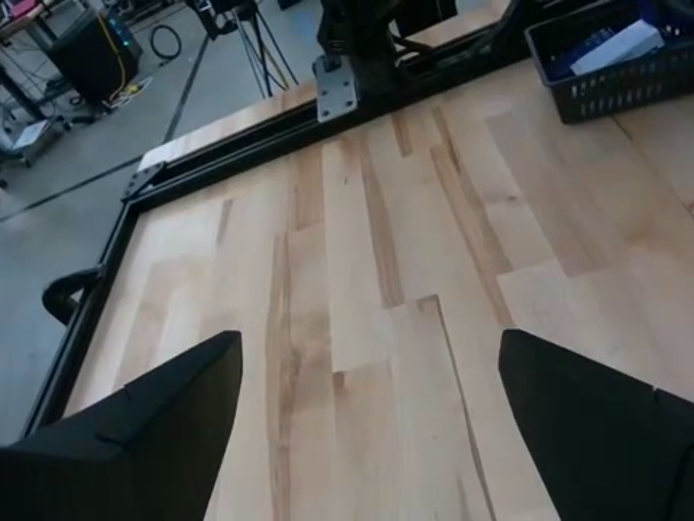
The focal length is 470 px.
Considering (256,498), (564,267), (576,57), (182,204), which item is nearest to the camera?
(256,498)

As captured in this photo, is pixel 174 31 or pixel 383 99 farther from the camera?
pixel 174 31

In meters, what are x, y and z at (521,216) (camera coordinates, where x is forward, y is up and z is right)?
(0.372, 0.035, 0.136)

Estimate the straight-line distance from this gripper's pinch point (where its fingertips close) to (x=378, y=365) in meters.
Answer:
0.23

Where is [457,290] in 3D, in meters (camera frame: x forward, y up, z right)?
(0.349, -0.022, 0.081)

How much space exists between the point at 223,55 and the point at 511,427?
3.98 meters

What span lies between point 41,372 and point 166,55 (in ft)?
10.95

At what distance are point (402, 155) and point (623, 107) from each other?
0.20 meters

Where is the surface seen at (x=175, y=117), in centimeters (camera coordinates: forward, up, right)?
(323.8, 99.8, -120.3)

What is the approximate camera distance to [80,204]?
2935 mm

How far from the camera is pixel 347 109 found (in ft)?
1.79

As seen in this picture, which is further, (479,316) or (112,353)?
(112,353)

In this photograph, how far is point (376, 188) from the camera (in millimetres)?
465

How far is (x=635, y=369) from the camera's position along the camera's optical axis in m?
0.27

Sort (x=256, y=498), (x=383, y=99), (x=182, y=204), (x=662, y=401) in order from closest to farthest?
(x=662, y=401) → (x=256, y=498) → (x=383, y=99) → (x=182, y=204)

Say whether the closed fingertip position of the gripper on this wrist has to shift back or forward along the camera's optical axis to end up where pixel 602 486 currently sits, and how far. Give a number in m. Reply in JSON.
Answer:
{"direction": "back", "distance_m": 0.036}

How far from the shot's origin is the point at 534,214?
0.37 meters

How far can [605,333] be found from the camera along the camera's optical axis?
28.6 cm

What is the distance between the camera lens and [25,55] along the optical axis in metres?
4.27

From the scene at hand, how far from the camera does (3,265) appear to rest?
2801mm

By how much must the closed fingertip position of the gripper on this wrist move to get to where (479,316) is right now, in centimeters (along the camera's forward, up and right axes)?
(21.8, -1.8, 8.5)

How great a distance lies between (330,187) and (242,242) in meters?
0.11

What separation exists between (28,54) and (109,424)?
550.8 centimetres

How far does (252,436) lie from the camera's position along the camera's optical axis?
331 millimetres

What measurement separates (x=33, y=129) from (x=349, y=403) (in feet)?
15.48

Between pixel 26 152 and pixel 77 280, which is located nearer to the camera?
pixel 77 280

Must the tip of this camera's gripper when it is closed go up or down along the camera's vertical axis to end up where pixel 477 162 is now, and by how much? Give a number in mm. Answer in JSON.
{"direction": "up", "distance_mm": 109}
